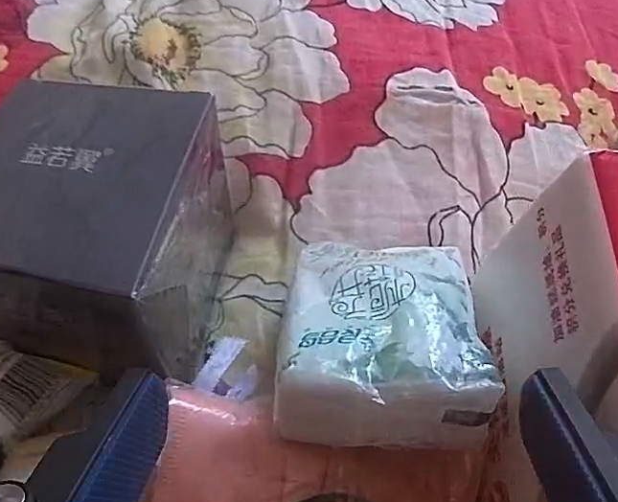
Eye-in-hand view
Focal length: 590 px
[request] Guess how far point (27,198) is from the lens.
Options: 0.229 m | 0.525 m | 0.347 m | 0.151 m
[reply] 0.151 m
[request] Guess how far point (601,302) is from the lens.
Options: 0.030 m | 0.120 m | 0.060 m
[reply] 0.120 m
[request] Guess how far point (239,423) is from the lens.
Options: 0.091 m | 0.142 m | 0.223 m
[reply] 0.142 m
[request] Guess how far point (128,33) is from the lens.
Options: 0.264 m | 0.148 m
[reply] 0.264 m
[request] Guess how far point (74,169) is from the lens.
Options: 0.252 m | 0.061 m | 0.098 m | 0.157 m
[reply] 0.157 m
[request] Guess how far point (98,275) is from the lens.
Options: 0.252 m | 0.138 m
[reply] 0.138 m
